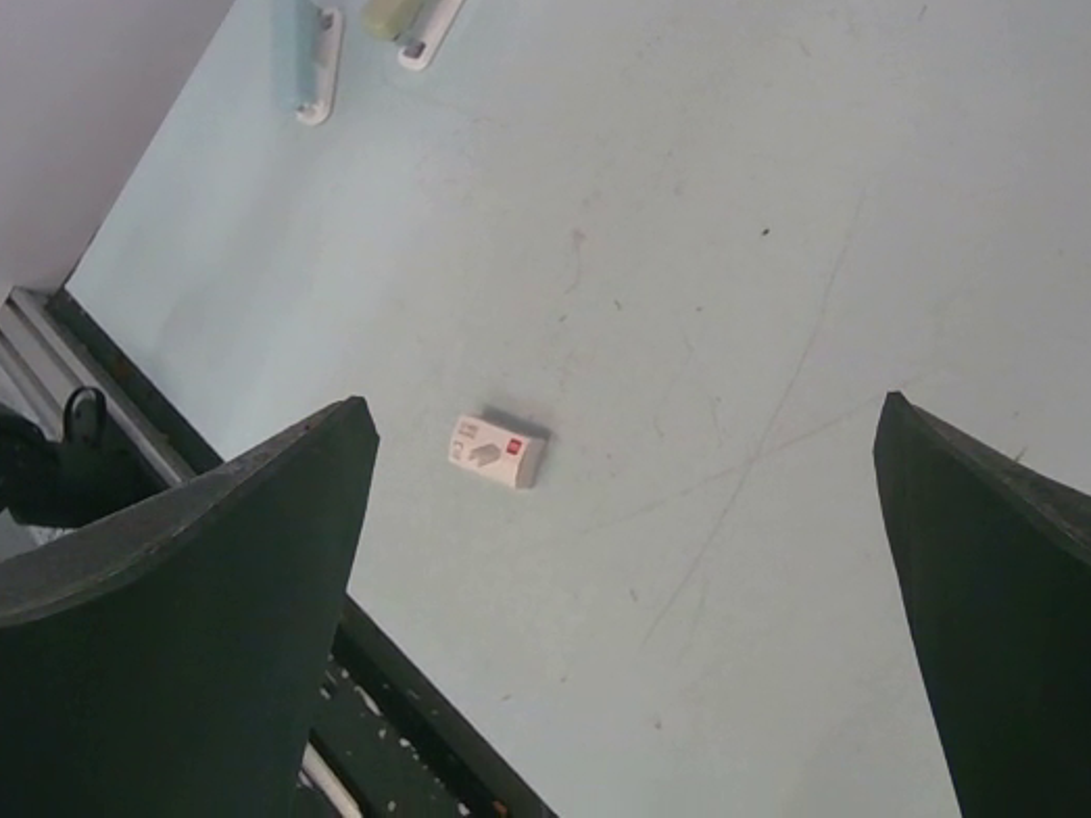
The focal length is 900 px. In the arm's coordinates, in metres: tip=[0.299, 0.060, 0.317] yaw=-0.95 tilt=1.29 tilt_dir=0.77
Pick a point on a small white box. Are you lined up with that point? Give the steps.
Small white box: pixel (497, 451)
Going straight down, the gripper lands at: (944, 565)
Gap right in the picture ≈ -0.237 m
Gap up in the picture ≈ 0.072 m
Picture right, in the arm's axes = (cos(yaw), sin(yaw)) = (cos(-0.95), sin(-0.95)) = (0.582, -0.813)
Picture up, in the arm's axes = (-sin(yaw), cos(yaw)) = (0.813, 0.582)
Move = gap right × picture right + gap up × picture up = -0.237 × (0.582, -0.813) + 0.072 × (0.813, 0.582) = (-0.079, 0.235) m
New position = tip + move = (0.299, 0.060) + (-0.079, 0.235) = (0.220, 0.295) m
Length of the move = √((-0.079)² + 0.235²) = 0.248 m
Lined up (within 0.02 m)? 0.248 ≥ 0.02, so no
